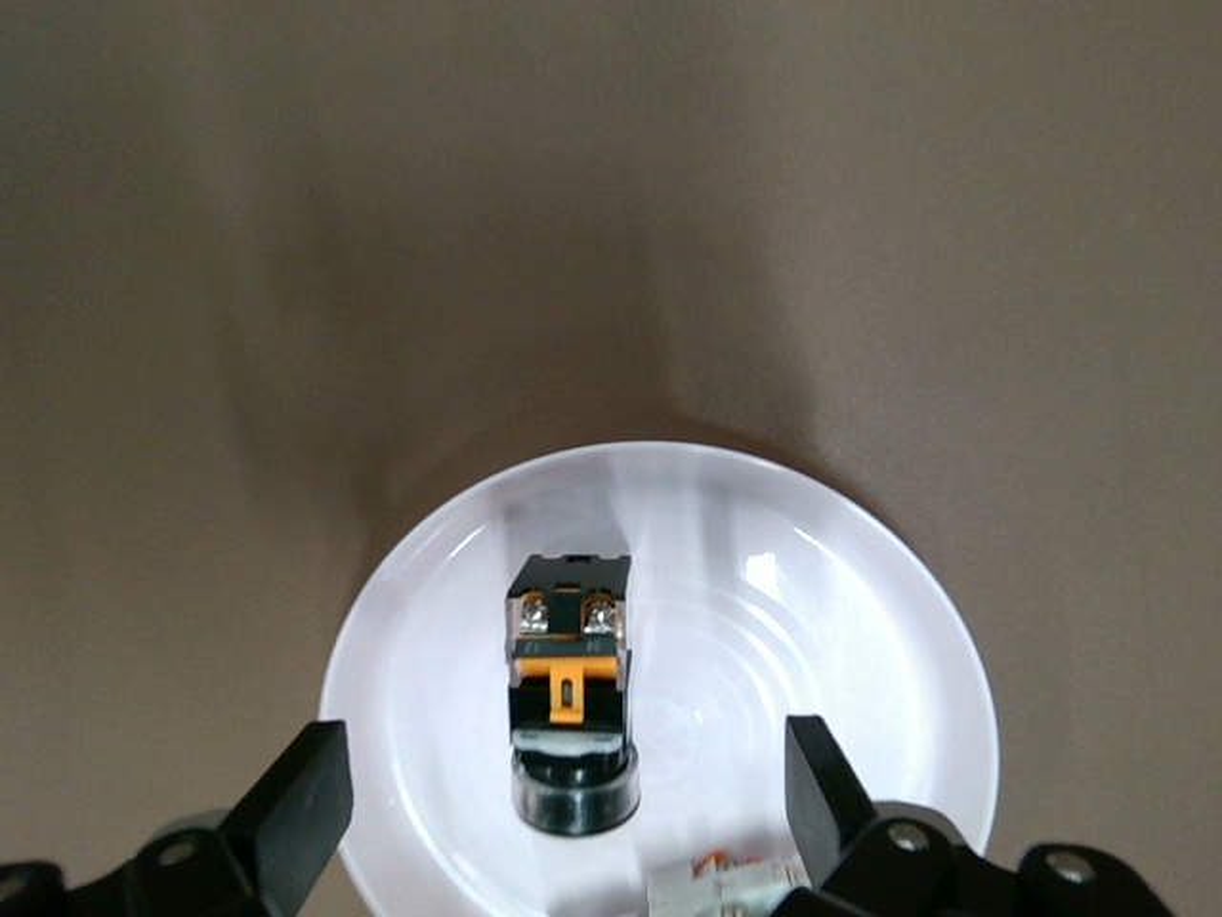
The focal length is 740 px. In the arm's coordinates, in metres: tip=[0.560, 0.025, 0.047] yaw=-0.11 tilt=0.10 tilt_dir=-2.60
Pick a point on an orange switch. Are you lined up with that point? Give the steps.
Orange switch: pixel (571, 694)
Spot straight below the gripper: (575, 697)
Gap right in the image: about -0.001 m
Gap up in the image: about 0.001 m
Image right, in the arm's axes = (cos(yaw), sin(yaw)) = (cos(-0.11), sin(-0.11)) = (0.994, -0.110)
Image up, in the arm's axes = (-sin(yaw), cos(yaw)) = (0.110, 0.994)
Move = gap right * image right + gap up * image up = -0.001 * (0.994, -0.110) + 0.001 * (0.110, 0.994) = (-0.001, 0.001) m
New position = tip + move = (0.560, 0.025) + (-0.001, 0.001) = (0.559, 0.026) m
Distance to move = sqrt((-0.001)^2 + 0.001^2) = 0.001 m
Lined up (within 0.02 m)? 0.001 < 0.02, so yes
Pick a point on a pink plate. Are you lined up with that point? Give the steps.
Pink plate: pixel (820, 595)
Spot straight below the gripper: (575, 697)
Gap right in the image: about 0.064 m
Gap up in the image: about 0.016 m
Image right, in the arm's axes = (cos(yaw), sin(yaw)) = (cos(-0.11), sin(-0.11)) = (0.994, -0.110)
Image up, in the arm's axes = (-sin(yaw), cos(yaw)) = (0.110, 0.994)
Move = gap right * image right + gap up * image up = 0.064 * (0.994, -0.110) + 0.016 * (0.110, 0.994) = (0.065, 0.009) m
New position = tip + move = (0.560, 0.025) + (0.065, 0.009) = (0.625, 0.034) m
Distance to move = sqrt(0.065^2 + 0.009^2) = 0.066 m
Lined up (within 0.02 m)? 0.066 >= 0.02, so no
